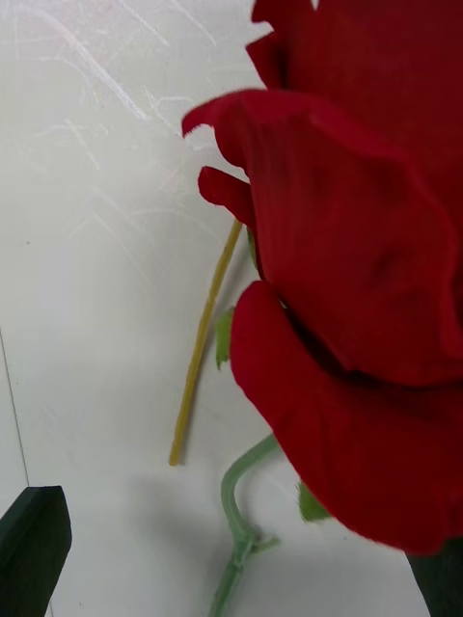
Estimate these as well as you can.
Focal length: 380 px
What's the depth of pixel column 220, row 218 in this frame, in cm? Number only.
10.9

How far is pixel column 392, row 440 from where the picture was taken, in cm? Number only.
5.6

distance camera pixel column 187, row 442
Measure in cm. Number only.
12.2

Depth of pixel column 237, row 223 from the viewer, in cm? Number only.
10.7

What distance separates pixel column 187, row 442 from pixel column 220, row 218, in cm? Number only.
7.1

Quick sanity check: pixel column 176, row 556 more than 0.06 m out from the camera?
yes

